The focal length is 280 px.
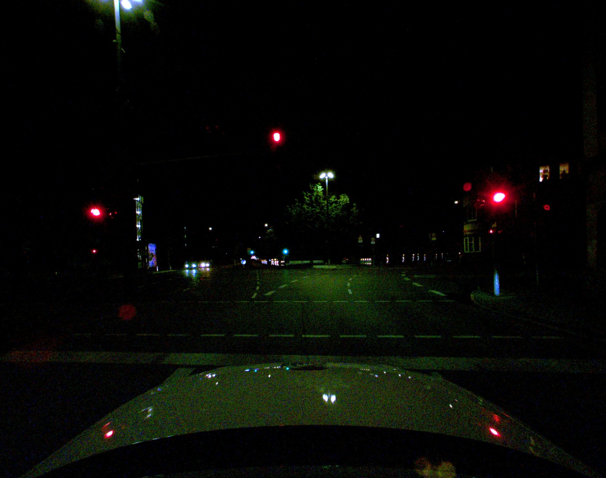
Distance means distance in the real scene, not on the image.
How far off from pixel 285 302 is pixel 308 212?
31983 mm

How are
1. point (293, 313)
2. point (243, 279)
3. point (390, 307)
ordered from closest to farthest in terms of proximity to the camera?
1. point (293, 313)
2. point (390, 307)
3. point (243, 279)

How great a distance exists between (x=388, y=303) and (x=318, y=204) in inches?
1360

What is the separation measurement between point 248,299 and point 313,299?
95.7 inches

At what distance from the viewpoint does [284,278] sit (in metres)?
20.0

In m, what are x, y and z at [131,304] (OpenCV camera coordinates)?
(-5.90, 2.22, 9.42)

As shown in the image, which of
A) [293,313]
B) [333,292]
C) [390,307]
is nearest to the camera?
[293,313]

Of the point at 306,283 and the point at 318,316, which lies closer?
the point at 318,316

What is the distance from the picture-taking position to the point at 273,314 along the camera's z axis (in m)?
7.37

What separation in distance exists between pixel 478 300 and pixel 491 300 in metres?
0.38

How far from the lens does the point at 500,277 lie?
15434mm

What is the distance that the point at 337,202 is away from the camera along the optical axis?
44622 millimetres

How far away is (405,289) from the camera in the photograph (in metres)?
12.0

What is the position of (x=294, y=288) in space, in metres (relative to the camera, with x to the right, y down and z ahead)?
(-0.46, 2.37, 13.46)

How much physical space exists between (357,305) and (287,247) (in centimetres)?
4839

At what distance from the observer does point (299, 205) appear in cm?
4248

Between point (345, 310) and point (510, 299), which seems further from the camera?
point (510, 299)

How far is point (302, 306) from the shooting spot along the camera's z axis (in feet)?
27.9

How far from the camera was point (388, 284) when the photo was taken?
14302 millimetres

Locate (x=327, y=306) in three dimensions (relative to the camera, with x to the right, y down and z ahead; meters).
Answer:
(0.73, 2.03, 8.41)

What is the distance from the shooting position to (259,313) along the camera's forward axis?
24.8 feet

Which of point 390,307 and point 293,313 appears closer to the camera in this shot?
point 293,313

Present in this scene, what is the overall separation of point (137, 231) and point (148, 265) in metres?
37.6
